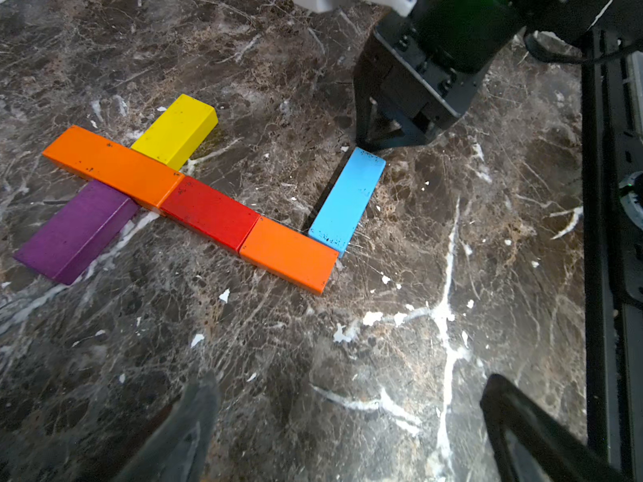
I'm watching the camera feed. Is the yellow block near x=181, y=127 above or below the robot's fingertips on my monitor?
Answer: Above
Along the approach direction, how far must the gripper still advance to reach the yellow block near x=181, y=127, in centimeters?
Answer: Approx. 15.7 centimeters
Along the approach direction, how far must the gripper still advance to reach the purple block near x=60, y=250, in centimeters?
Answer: Approx. 7.7 centimeters
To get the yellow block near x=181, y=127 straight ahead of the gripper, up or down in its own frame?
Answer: Up
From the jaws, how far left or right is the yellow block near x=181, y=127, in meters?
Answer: Left: 0.125 meters
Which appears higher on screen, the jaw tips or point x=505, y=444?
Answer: The jaw tips
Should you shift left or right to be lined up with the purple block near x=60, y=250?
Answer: Left
